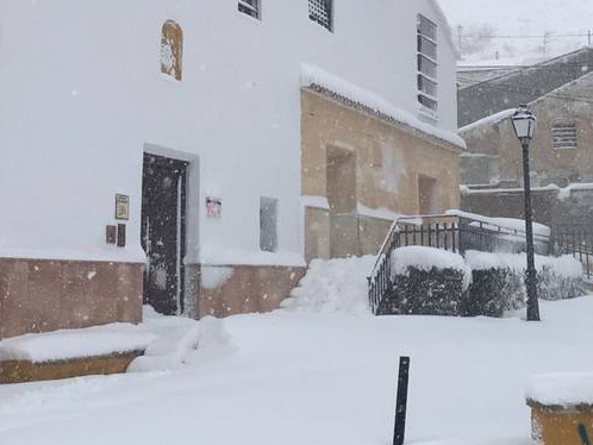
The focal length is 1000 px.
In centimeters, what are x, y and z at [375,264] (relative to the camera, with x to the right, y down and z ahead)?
(130, 68, 1635)

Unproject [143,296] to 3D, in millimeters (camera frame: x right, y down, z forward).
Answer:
(-2033, 981, 13916)

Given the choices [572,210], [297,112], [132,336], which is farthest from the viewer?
[572,210]

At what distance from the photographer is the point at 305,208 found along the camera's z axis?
16.9 metres

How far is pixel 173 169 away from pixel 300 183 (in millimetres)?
3095

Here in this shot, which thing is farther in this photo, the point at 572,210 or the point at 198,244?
the point at 572,210

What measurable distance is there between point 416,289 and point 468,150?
2551 centimetres

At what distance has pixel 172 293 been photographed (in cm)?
1433

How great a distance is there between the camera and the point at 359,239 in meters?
18.6

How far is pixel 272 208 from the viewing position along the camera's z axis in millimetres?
16248

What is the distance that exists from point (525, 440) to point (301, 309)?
9.67 meters

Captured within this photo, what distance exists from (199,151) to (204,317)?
229 cm

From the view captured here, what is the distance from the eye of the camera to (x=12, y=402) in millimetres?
9404

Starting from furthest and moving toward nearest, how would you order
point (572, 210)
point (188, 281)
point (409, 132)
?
point (572, 210), point (409, 132), point (188, 281)

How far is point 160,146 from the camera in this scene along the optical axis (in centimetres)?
1344

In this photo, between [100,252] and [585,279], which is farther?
[585,279]

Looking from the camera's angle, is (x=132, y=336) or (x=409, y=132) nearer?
(x=132, y=336)

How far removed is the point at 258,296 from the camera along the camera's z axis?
15195 mm

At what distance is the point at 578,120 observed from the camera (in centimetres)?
3857

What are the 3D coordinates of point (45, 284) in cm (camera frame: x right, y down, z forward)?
(-268, 65, 1128)

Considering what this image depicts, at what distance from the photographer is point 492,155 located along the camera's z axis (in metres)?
39.6

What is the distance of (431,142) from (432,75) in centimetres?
228

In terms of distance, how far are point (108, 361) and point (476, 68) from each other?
44377mm
